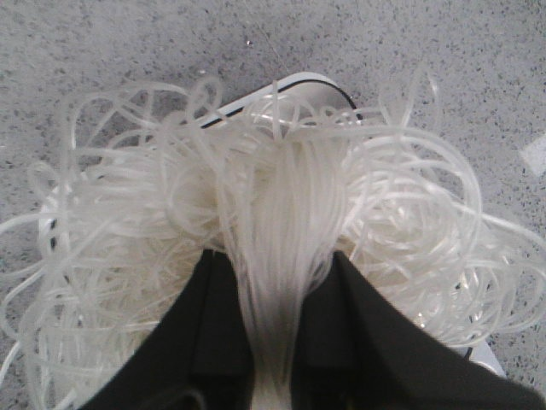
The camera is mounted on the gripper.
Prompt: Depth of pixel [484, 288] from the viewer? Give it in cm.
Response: 16.9 cm

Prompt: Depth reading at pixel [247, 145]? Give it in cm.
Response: 11.4 cm

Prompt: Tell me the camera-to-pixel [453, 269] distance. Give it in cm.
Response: 14.3 cm

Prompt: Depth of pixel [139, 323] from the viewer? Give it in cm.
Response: 13.5 cm

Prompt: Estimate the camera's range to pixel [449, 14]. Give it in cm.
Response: 24.8 cm

